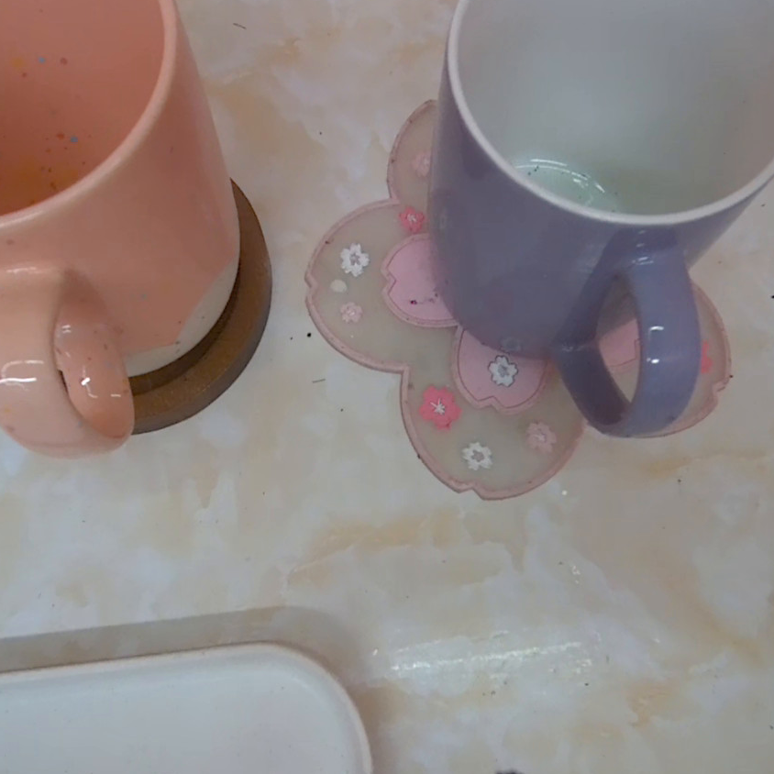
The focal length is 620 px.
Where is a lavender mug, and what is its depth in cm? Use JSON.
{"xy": [624, 97], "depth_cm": 19.7}
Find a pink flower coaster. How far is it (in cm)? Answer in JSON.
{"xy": [489, 414], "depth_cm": 22.3}
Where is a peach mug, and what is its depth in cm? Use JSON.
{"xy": [0, 97], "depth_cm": 18.9}
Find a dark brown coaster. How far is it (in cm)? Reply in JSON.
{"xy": [190, 383], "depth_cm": 21.9}
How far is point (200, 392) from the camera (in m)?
0.218
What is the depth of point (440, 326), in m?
0.230
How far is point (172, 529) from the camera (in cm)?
21.8
